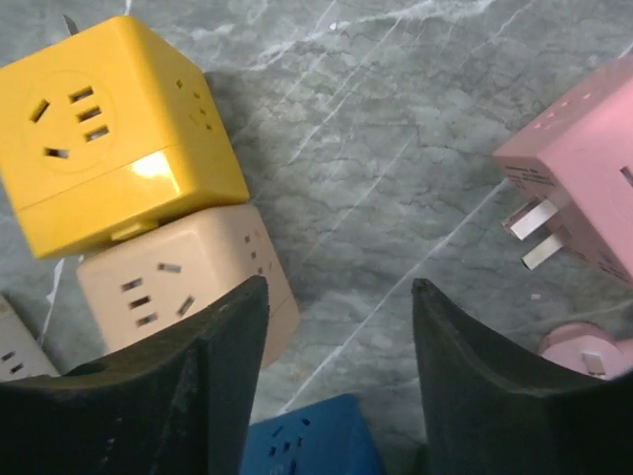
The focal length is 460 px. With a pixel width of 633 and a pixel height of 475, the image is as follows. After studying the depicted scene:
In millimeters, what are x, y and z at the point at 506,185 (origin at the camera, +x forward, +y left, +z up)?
(193, -83, 23)

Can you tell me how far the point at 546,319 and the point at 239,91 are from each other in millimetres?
171

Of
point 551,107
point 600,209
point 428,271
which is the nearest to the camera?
point 600,209

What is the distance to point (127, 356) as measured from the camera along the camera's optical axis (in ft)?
0.282

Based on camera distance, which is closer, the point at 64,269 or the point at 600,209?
the point at 600,209

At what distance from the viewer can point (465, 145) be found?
0.192 meters

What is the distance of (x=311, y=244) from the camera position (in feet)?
0.679

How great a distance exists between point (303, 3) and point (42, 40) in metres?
0.113

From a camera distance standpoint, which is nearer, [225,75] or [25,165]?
[25,165]

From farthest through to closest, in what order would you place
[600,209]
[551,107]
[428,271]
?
1. [428,271]
2. [551,107]
3. [600,209]

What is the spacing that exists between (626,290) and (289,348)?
15.8 cm

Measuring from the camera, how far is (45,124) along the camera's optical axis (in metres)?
0.145

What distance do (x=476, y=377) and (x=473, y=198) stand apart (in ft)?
0.454

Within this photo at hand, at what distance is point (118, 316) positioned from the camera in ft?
0.517

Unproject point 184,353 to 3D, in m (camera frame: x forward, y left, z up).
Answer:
(0.086, 0.024, -0.021)

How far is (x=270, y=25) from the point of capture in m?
0.191

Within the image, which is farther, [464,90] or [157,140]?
[464,90]

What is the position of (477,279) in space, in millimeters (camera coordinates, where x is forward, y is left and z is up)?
(202, -73, -19)

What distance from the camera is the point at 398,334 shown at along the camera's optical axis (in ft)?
0.691

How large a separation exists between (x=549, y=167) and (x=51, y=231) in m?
0.156

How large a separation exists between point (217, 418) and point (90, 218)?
0.258ft

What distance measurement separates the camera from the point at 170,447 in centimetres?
7.6

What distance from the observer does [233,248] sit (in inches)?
6.07
